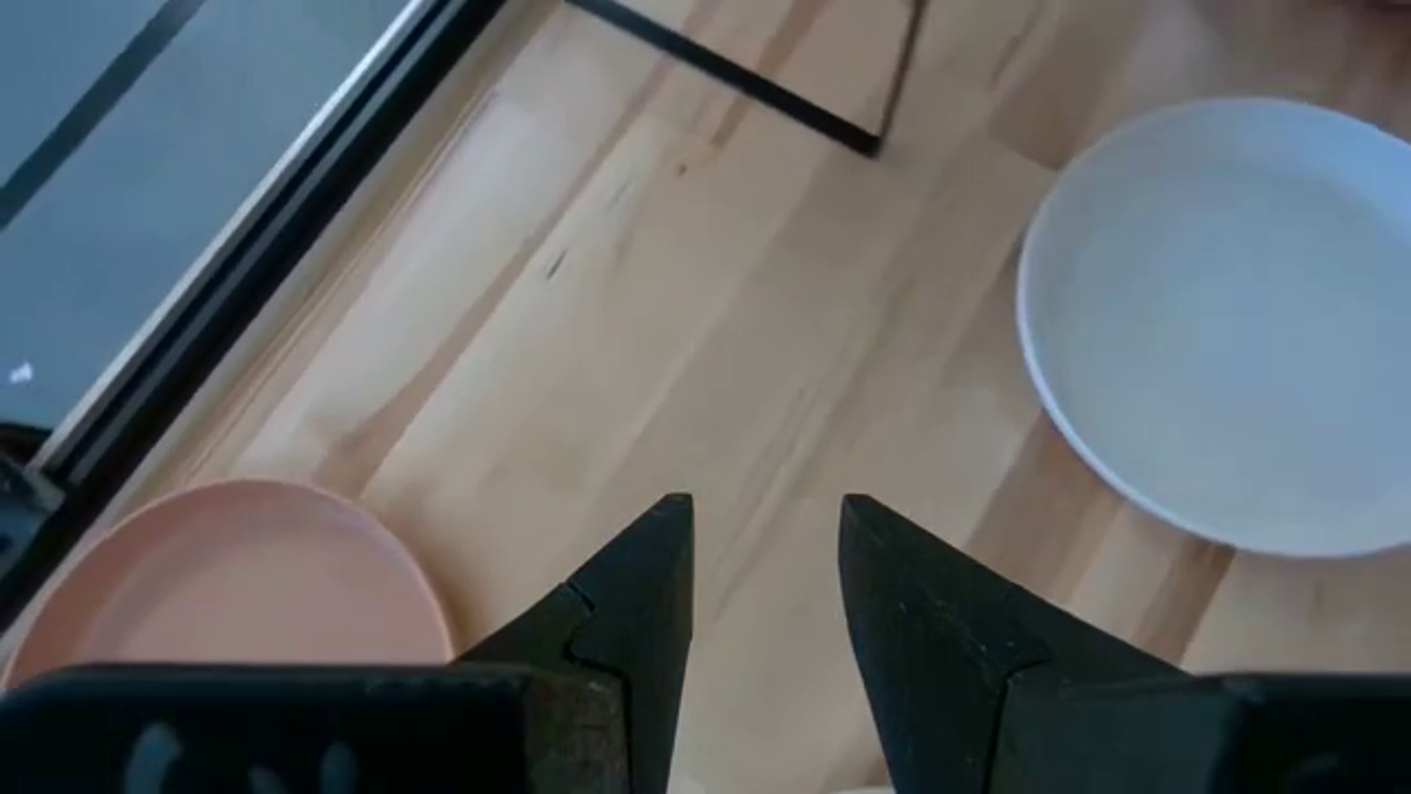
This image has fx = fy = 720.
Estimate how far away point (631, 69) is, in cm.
34.5
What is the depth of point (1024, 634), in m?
0.065
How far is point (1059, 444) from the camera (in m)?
0.289
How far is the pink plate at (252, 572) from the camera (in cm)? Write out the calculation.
True size ≈ 15.3 cm
Opposite edges: (55, 587), (420, 567)
Size in the image = sqrt((420 - 55)^2 + (587 - 567)^2) = 366 px
Distance from the camera = focal length * true size / size in the image = 720 * 15.3 / 366 = 30.1 cm
